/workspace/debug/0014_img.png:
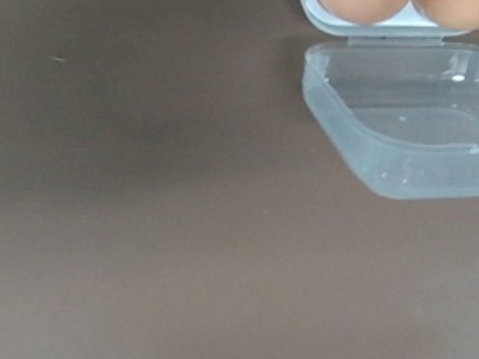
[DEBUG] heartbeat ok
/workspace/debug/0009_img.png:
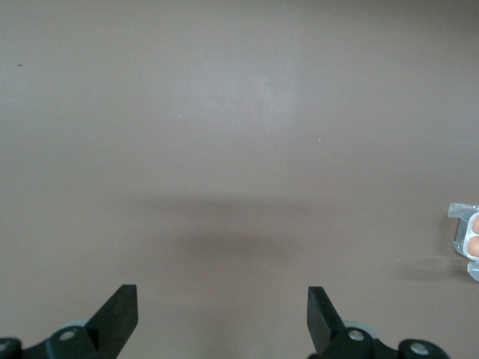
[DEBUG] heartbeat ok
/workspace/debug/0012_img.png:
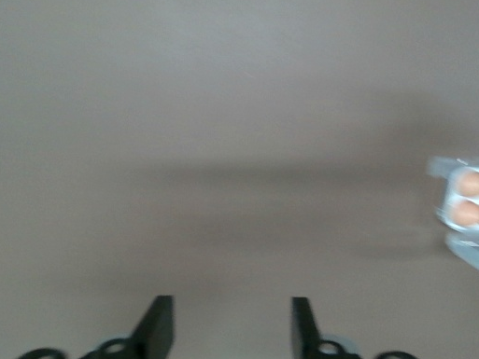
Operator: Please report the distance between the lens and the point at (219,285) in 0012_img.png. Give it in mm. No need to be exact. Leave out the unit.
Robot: 591
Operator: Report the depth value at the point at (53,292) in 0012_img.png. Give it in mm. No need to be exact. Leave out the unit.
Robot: 589
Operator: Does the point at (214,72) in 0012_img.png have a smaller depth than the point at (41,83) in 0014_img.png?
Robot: no
